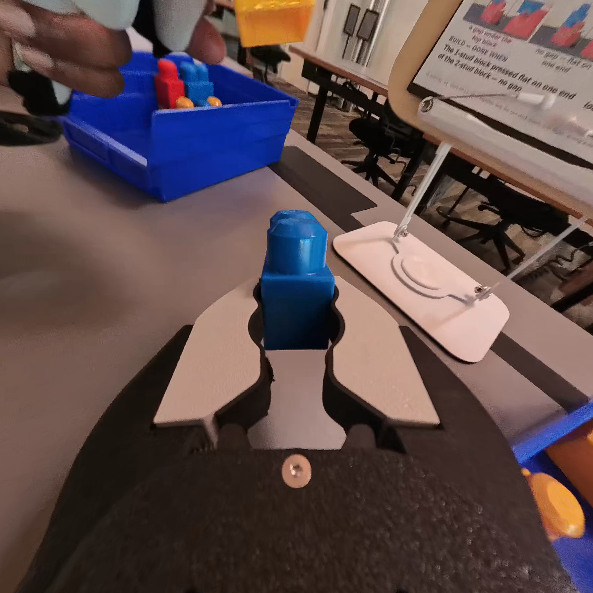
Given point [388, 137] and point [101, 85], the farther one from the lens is point [388, 137].
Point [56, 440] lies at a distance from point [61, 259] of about 6.3 inches.
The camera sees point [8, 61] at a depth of 5.3 inches.
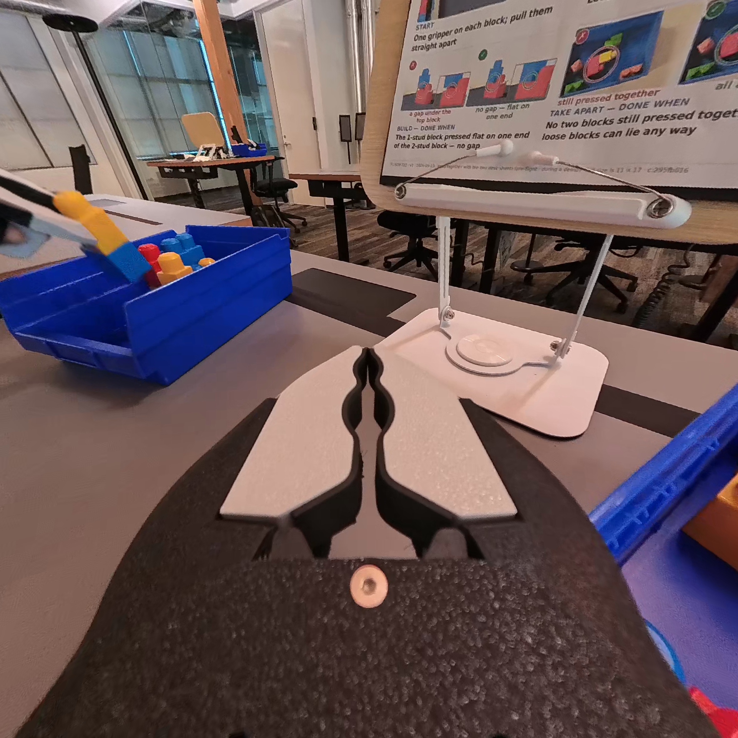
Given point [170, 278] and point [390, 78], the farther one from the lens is point [170, 278].
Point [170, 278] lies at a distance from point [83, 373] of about 6.0 inches.
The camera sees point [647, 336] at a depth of 14.7 inches.
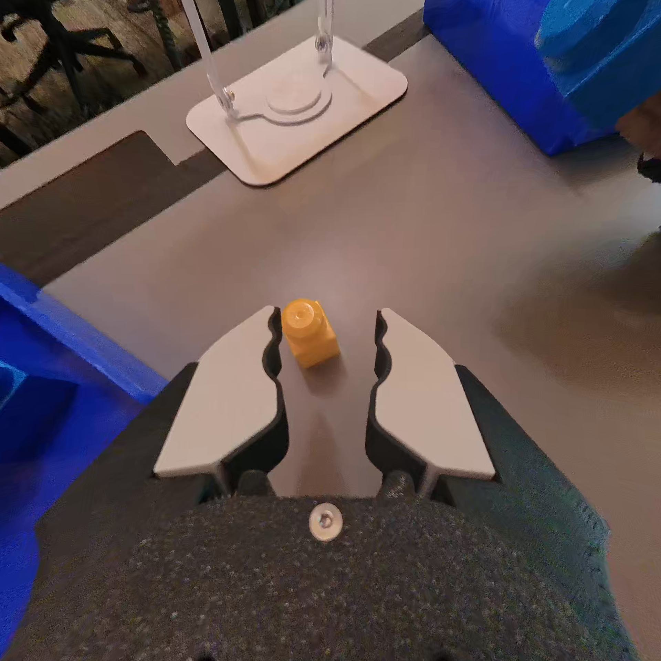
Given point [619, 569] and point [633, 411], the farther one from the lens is point [633, 411].
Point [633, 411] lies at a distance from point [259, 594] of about 10.1 inches.
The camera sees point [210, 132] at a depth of 12.4 inches.
